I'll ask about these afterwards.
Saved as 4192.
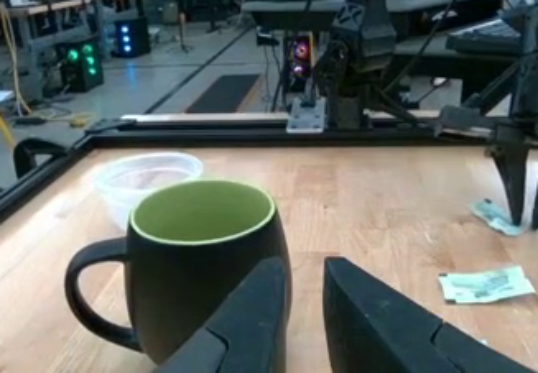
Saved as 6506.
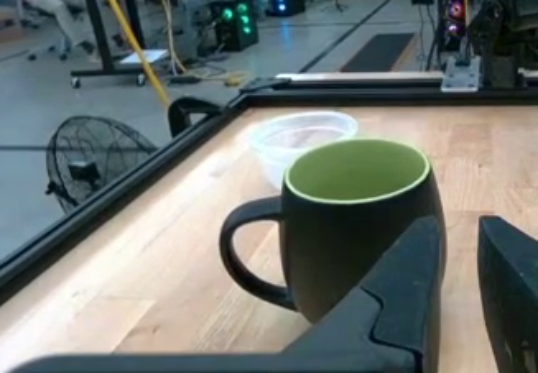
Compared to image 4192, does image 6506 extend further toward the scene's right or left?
left
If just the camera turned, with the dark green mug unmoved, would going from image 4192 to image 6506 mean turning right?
no
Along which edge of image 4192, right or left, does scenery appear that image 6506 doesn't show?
right
